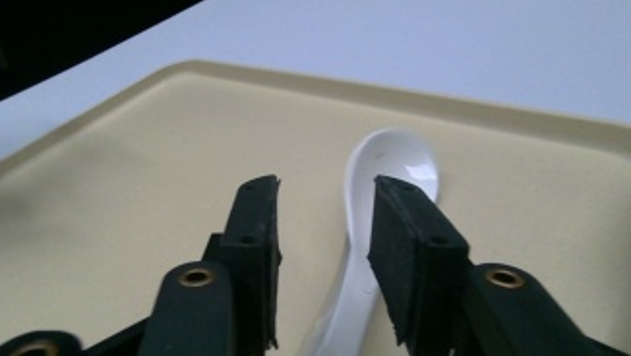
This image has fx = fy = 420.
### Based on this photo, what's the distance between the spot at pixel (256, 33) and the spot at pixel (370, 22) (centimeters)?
The 3D distance between the spot at pixel (256, 33) and the spot at pixel (370, 22) comes to 11.9 cm.

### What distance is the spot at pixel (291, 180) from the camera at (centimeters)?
The camera sees the spot at pixel (291, 180) at a depth of 23.2 cm.

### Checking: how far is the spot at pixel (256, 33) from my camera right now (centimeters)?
The camera sees the spot at pixel (256, 33) at a depth of 43.8 cm.

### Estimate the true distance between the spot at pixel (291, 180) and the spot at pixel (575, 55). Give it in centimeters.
Straight-line distance, the spot at pixel (291, 180) to the spot at pixel (575, 55): 20.1 cm.

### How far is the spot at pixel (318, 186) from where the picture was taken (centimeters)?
The camera sees the spot at pixel (318, 186) at a depth of 22.3 cm.

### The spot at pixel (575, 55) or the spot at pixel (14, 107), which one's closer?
Measured from the camera, the closer of the spot at pixel (14, 107) and the spot at pixel (575, 55) is the spot at pixel (575, 55).

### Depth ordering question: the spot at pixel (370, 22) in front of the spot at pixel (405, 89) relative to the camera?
No

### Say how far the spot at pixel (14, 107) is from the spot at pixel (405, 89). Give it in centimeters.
The real-world distance between the spot at pixel (14, 107) and the spot at pixel (405, 89) is approximately 40.7 cm.

